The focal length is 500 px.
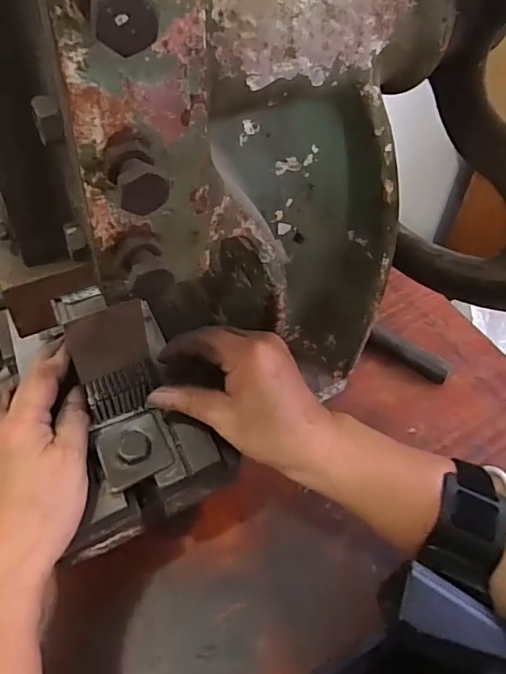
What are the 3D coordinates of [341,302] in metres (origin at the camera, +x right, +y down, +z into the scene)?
(0.078, -0.034, 0.451)

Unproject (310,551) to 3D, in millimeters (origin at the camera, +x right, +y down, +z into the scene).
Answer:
(42, 149, 410)

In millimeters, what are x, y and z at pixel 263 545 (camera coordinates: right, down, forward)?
(7, 144, 407)

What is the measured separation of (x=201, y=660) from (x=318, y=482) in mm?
149

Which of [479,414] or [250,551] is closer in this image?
[250,551]

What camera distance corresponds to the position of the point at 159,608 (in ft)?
1.259

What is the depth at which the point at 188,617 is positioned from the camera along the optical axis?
38.3 centimetres

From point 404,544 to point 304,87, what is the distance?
26.0 centimetres

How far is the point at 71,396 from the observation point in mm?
344

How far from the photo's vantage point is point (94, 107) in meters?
0.156

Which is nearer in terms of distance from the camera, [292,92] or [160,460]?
[292,92]

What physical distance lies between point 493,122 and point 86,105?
26.5 centimetres

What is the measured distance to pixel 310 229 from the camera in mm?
388

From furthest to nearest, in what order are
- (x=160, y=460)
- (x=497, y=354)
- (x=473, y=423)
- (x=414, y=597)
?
(x=497, y=354) → (x=473, y=423) → (x=160, y=460) → (x=414, y=597)

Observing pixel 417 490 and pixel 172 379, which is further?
pixel 172 379

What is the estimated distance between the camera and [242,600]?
0.389 meters

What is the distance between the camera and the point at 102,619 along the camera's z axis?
1.314ft

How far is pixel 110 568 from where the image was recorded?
0.417m

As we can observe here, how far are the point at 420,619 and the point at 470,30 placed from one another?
33.4 centimetres

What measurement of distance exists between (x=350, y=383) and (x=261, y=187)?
9.26 inches

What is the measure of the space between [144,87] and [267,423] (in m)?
0.203

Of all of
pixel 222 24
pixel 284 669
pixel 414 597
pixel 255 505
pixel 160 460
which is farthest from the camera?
pixel 255 505

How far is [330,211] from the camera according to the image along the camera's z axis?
38.3 centimetres
